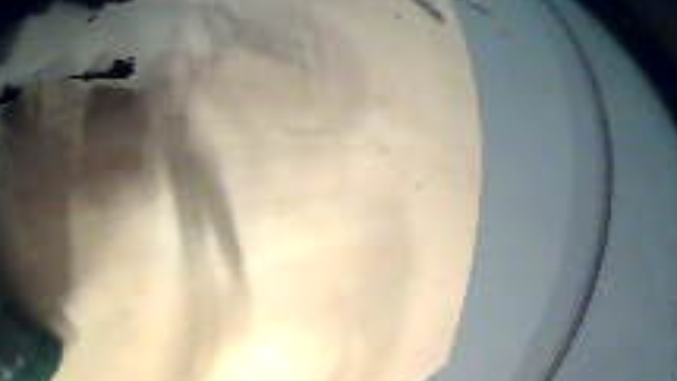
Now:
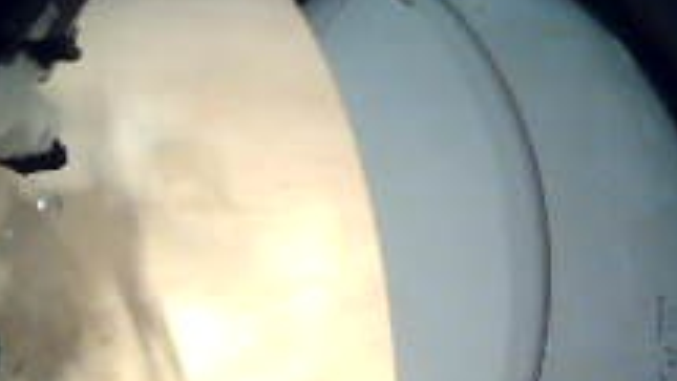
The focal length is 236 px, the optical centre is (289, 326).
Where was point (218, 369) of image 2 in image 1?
[301, 182]
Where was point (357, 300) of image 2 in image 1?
[461, 170]
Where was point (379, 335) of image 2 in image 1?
[470, 226]
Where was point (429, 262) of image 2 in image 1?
[488, 193]
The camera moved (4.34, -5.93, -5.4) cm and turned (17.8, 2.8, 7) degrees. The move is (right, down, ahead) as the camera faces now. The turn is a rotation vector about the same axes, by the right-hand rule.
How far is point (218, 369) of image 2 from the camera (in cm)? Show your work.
In image 1: (301, 182)
Lens distortion: too large to triangulate
Depth by eye ≈ 15.7 cm
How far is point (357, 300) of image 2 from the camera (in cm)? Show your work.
In image 1: (461, 170)
Lens distortion: too large to triangulate
Depth by eye ≈ 22.1 cm
